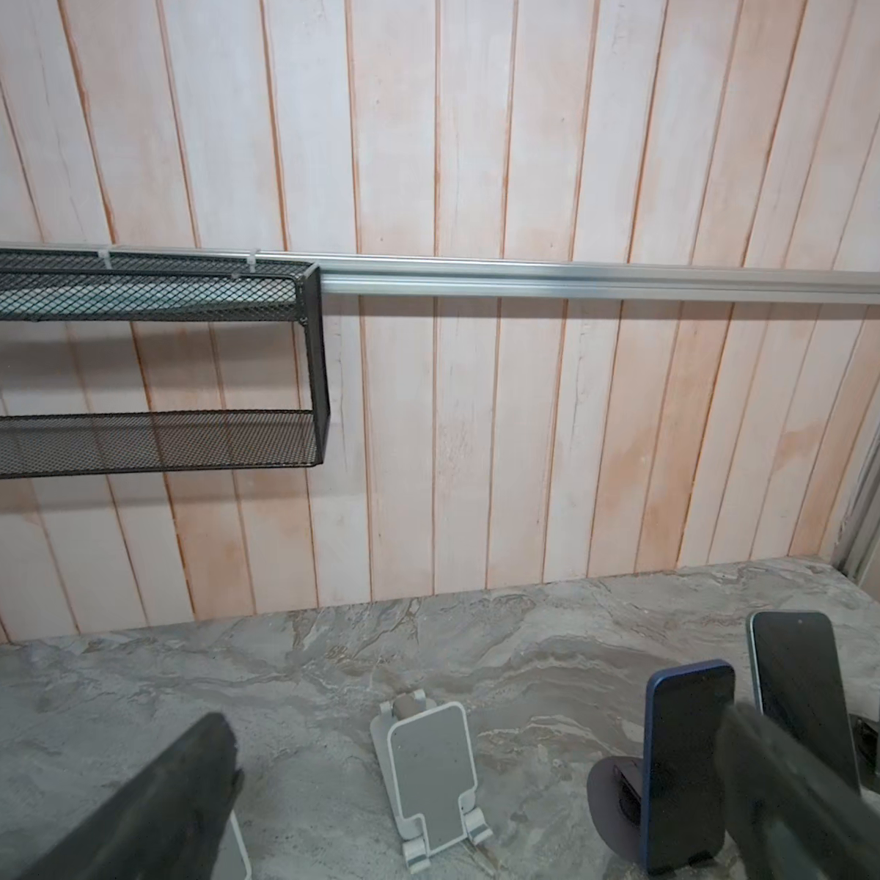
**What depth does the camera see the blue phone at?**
34.6 cm

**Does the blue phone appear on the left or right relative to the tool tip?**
Right

